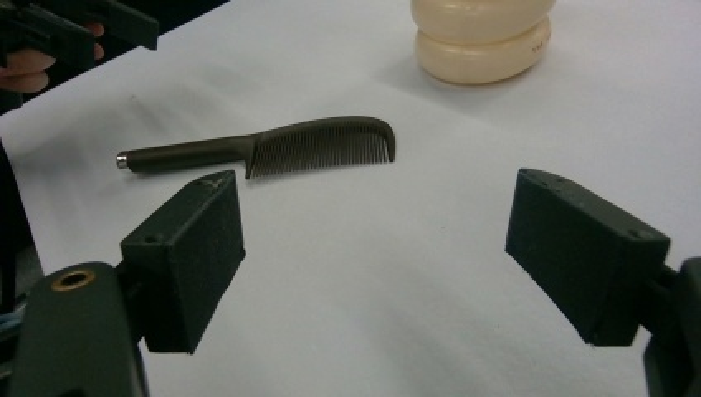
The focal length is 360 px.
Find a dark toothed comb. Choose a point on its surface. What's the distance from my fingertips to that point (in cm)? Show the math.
Where the fingertips would meet: at (378, 219), depth ~ 11.2 cm
Dark toothed comb: at (339, 141), depth ~ 26.1 cm
Forward = object depth - fingertip depth = 26.1 - 11.2 = 14.9 cm
Right of the fingertips ~ -1.6 cm
Down from the fingertips ~ -4.8 cm
Straight-line distance = sqrt(forward**2 + right**2 + down**2) = sqrt(14.9**2 + (-1.6)**2 + (-4.8)**2) = 15.7 cm
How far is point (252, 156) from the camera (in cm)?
26.4
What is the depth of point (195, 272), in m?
0.077
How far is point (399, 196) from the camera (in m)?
0.220
